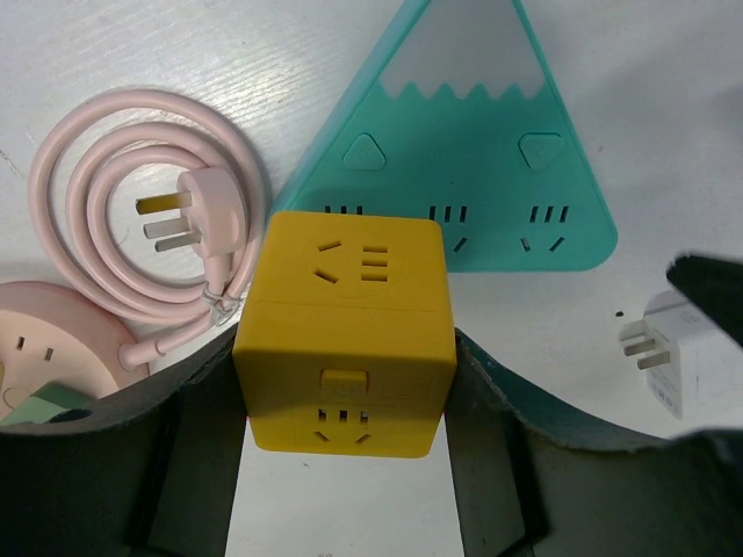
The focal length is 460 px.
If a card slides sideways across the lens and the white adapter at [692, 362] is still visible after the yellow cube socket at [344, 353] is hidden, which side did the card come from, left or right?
Left
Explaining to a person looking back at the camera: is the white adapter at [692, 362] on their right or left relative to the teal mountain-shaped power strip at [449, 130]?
Left
